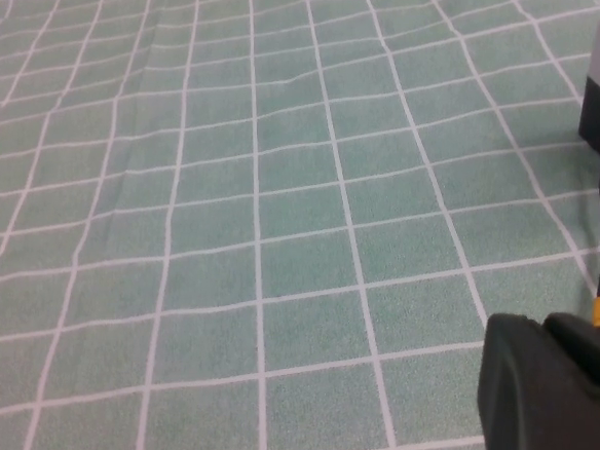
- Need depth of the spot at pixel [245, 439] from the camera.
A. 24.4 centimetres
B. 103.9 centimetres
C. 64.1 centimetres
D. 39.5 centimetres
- A.
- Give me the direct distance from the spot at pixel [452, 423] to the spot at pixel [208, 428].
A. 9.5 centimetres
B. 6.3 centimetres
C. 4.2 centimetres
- A.
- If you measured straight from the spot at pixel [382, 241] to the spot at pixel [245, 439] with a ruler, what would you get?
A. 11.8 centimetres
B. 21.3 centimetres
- A.
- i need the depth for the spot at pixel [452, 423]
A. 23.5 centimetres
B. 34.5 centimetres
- A.
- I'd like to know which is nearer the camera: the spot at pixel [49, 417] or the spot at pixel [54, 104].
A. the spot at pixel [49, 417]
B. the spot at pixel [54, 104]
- A.
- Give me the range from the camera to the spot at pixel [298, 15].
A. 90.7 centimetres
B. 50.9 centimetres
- B.
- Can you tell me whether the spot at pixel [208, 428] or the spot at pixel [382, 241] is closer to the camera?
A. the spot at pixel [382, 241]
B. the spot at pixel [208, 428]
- B.
